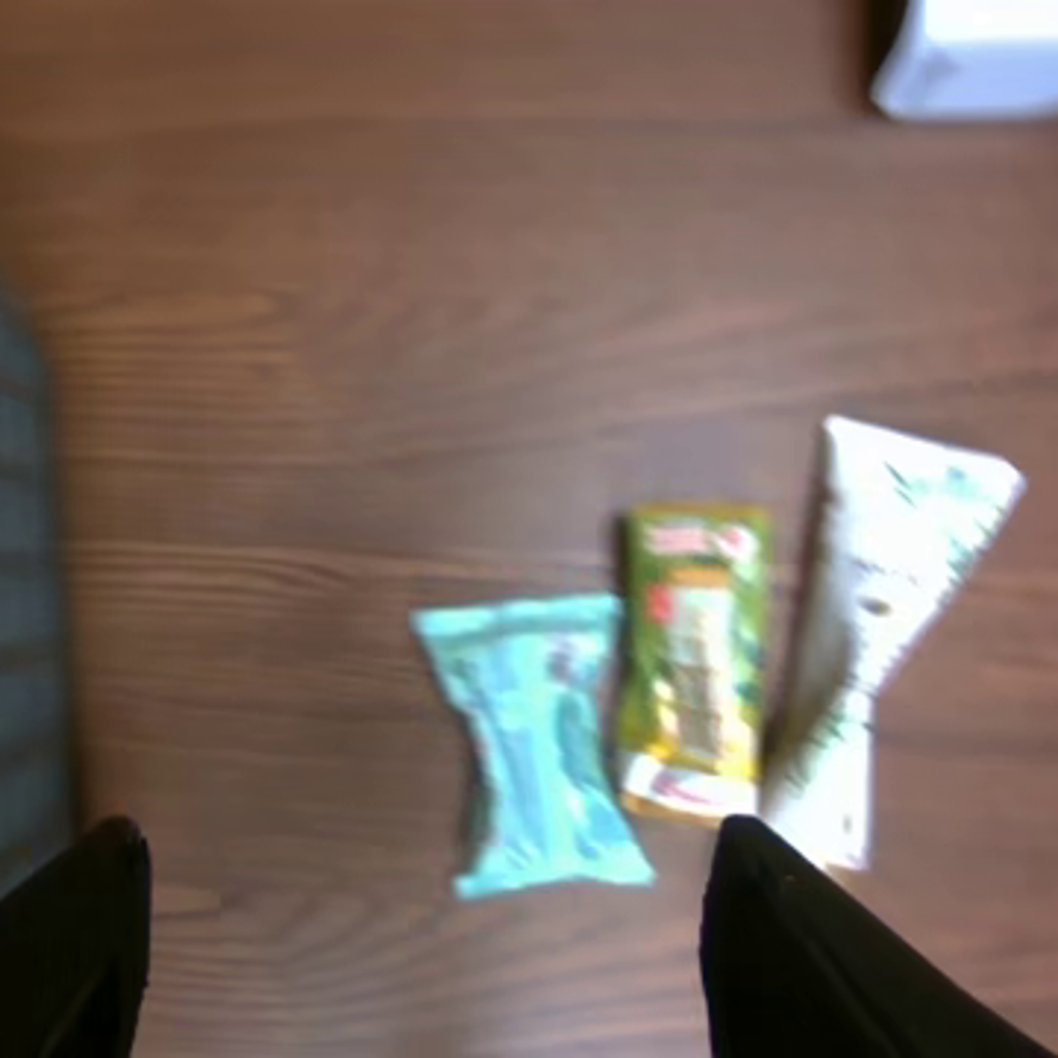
[request] Suppose a caption reads 'the teal packet @ column 521, row 650 appears on the right side of the green packet @ column 692, row 542'. Is the caption in error?
[reply] yes
[request] Interpolating halfway from the green packet @ column 692, row 542 toward the teal packet @ column 521, row 650, is the new point to the left or right of where you started?
[reply] left
